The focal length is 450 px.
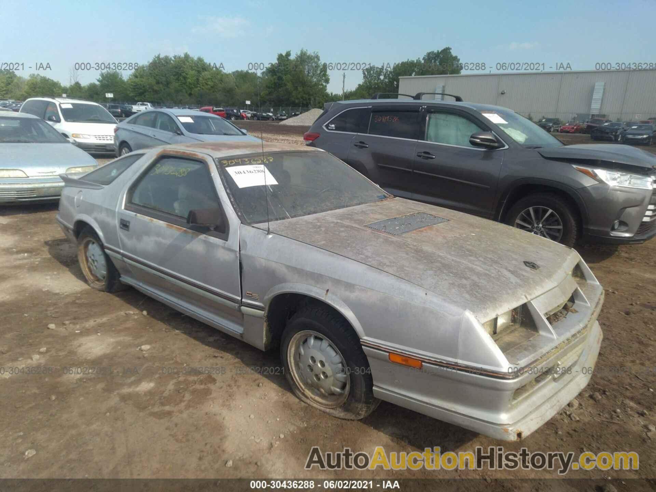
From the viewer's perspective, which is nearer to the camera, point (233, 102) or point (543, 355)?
point (543, 355)

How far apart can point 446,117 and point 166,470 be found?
4991 millimetres

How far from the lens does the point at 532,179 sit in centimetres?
501

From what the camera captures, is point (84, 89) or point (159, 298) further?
point (84, 89)

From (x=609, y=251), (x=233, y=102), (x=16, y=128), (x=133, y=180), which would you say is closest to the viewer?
(x=133, y=180)

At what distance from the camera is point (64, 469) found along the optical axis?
2285 mm

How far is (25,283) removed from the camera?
182 inches

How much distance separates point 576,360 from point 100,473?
101 inches

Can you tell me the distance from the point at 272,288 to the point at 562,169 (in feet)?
12.3

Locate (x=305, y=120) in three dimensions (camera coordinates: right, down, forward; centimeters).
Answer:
(-224, -1238, 4472)

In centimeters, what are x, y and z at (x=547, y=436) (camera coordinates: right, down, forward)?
(124, 107, 256)

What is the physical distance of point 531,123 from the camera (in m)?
6.07

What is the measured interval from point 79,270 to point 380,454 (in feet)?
13.6

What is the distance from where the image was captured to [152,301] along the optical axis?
4328 mm

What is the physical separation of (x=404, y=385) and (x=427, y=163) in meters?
3.96

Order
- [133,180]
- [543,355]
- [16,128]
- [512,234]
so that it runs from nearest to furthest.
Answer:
[543,355]
[512,234]
[133,180]
[16,128]

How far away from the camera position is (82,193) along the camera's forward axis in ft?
14.4

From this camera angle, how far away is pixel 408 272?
234 cm

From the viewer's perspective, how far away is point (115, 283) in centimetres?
430

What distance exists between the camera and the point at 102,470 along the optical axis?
228 cm

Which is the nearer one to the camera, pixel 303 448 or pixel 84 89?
pixel 303 448

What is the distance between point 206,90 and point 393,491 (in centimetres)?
6540

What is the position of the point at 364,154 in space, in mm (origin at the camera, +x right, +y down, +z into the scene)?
(509, -1261, 6285)
